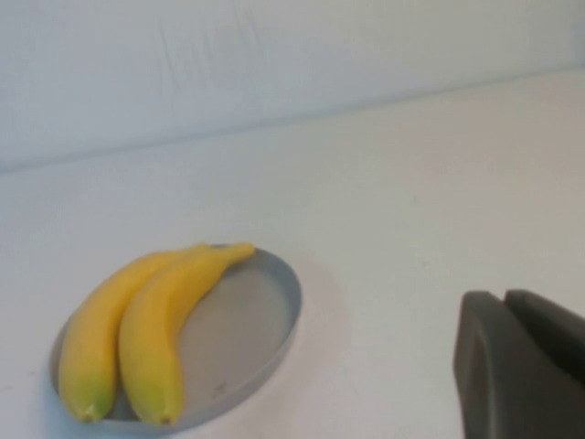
**Question:** Any idea how far the grey plate @ (x=270, y=320) is from the bananas @ (x=160, y=330) in m?
**Answer:** 0.082 m

**Question:** Any idea how far the surface at (x=519, y=316) is from the surface at (x=390, y=159) in m?
**Answer:** 0.518 m

**Question:** Any idea how far the surface at (x=355, y=152) is from the surface at (x=370, y=218) in m?
**Answer:** 0.155 m

**Question:** Any idea how far the surface at (x=336, y=248) is from the surface at (x=230, y=87) in m?
**Answer:** 0.343 m

**Question:** The bananas @ (x=160, y=330) is it farther from camera than the surface at (x=370, y=218)?
**Answer:** nope

**Question:** Which is at a greater distance from the camera, the surface at (x=230, y=87) or the surface at (x=191, y=317)?
**Answer:** the surface at (x=230, y=87)

**Question:** Seen from the camera, which is farther off, the surface at (x=390, y=159) or the grey plate @ (x=270, y=320)?
**Answer:** the surface at (x=390, y=159)

